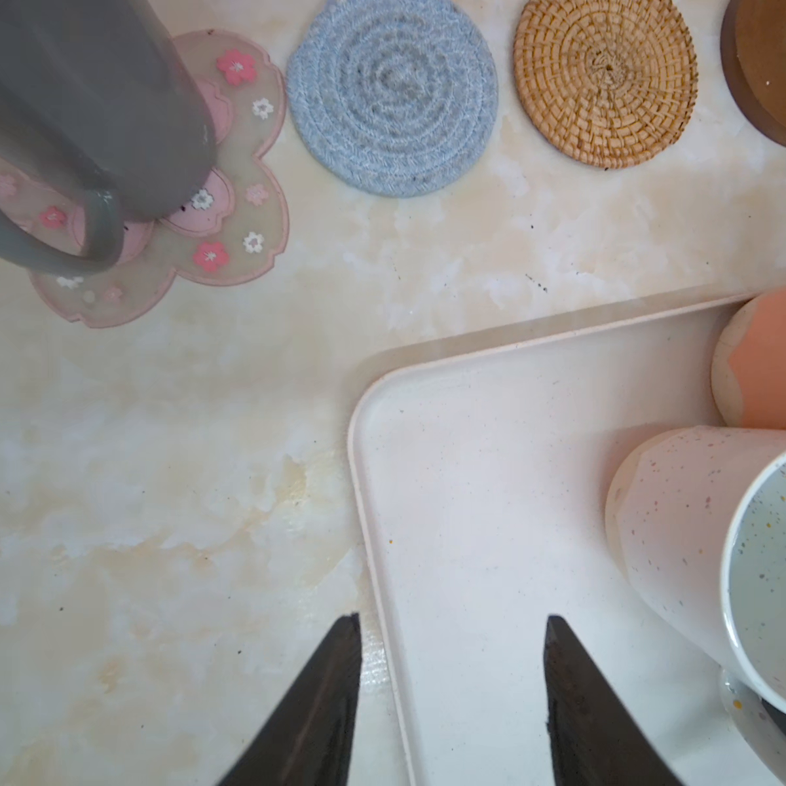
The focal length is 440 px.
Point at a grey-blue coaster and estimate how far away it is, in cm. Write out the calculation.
Pixel: (392, 67)
Edges: (288, 98), (496, 98)
Size in pixels = 496 - 288 = 208 px
Physical size: about 10.7 cm
Distance = focal length * physical size / size in pixels = 440 * 10.7 / 208 = 22.6 cm
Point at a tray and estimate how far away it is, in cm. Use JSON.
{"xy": [488, 440], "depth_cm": 22.7}
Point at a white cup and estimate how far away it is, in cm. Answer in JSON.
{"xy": [781, 544], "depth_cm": 21.0}
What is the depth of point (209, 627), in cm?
20.8
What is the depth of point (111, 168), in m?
0.170
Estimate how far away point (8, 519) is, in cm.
20.0
